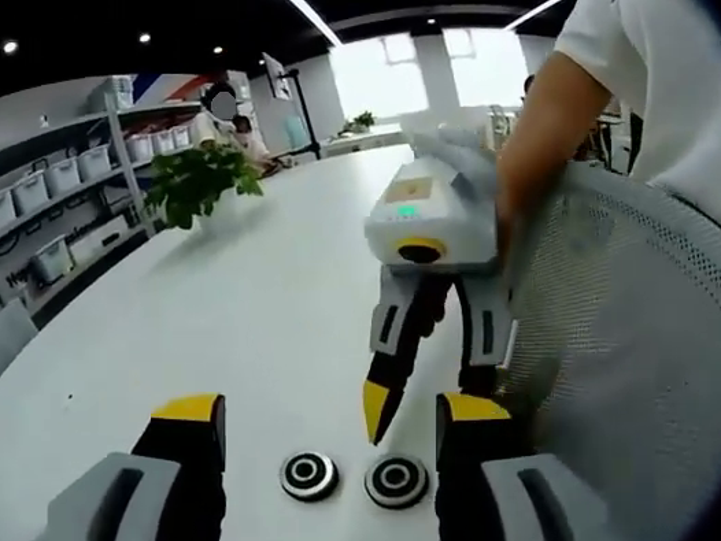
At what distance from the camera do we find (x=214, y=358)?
0.326 metres

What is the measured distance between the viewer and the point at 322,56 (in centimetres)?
438.1

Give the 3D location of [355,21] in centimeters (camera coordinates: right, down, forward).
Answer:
(-0.2, -420.9, 355.2)

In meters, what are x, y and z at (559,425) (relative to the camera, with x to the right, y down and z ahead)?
(0.153, 0.117, 0.157)

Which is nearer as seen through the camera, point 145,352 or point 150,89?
point 145,352

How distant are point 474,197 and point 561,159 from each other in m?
0.145

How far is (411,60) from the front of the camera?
169.06 inches

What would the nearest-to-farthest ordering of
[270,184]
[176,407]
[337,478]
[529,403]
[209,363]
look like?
[176,407], [337,478], [529,403], [209,363], [270,184]

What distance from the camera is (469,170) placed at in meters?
0.130

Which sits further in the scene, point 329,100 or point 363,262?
point 329,100

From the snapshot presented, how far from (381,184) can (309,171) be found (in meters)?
0.707

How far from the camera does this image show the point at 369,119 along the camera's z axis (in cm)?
411.9

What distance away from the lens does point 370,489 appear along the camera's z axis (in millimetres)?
154

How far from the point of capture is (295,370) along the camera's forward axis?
292 mm

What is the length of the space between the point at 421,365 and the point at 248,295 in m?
0.309

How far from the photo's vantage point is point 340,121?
4946 mm

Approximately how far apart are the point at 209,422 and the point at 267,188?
4.473ft
